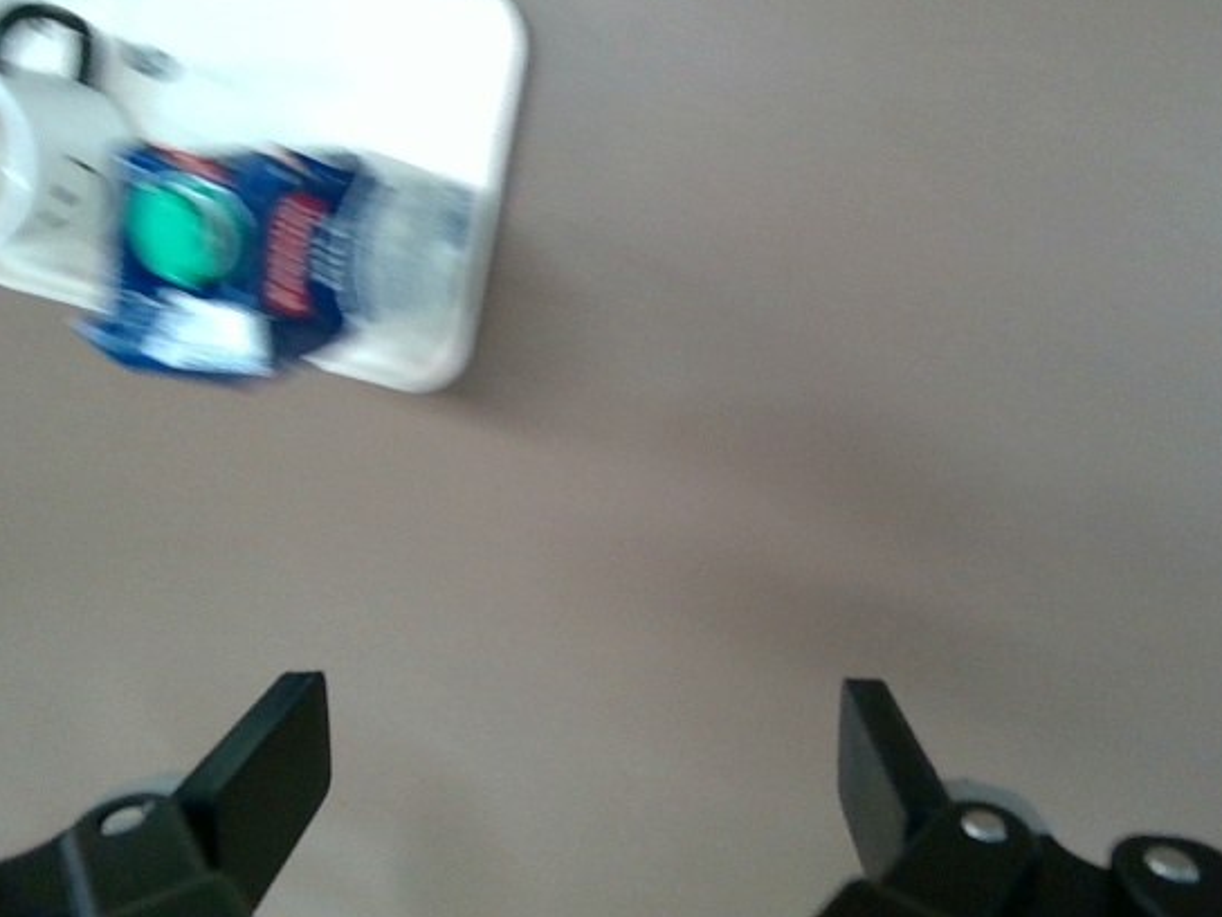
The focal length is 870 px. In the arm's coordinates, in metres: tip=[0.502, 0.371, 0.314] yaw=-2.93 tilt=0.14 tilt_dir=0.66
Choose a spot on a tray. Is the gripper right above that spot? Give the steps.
Tray: pixel (252, 32)
Going straight down, the gripper lands at: (699, 389)
Gap right in the image ≈ -0.237 m
Gap up in the image ≈ 0.193 m
Image right, in the arm's axes = (cos(yaw), sin(yaw)) = (cos(-2.93), sin(-2.93)) = (-0.978, -0.210)
Image up, in the arm's axes = (-sin(yaw), cos(yaw)) = (0.210, -0.978)
Move = gap right × image right + gap up × image up = -0.237 × (-0.978, -0.210) + 0.193 × (0.210, -0.978) = (0.272, -0.139) m
Goal = tip + move = (0.502, 0.371) + (0.272, -0.139) = (0.774, 0.232) m
Length of the move = √(0.272² + (-0.139)²) = 0.305 m
Lined up (within 0.02 m)? 0.305 ≥ 0.02, so no
